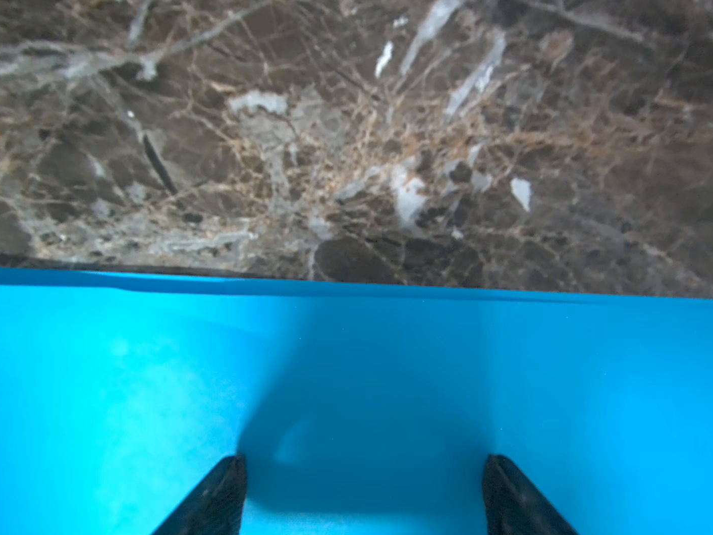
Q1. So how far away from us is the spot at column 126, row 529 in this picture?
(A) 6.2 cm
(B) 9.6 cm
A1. (B) 9.6 cm

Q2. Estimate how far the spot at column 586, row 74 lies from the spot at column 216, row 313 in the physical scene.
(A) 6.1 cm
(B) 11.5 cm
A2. (B) 11.5 cm

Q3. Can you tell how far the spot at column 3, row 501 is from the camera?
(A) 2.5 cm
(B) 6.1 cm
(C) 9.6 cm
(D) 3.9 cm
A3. (C) 9.6 cm

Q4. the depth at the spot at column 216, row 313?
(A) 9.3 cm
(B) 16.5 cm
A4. (A) 9.3 cm

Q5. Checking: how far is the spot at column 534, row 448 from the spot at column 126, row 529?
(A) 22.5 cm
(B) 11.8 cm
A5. (B) 11.8 cm

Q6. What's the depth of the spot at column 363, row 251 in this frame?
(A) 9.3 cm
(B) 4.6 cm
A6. (A) 9.3 cm

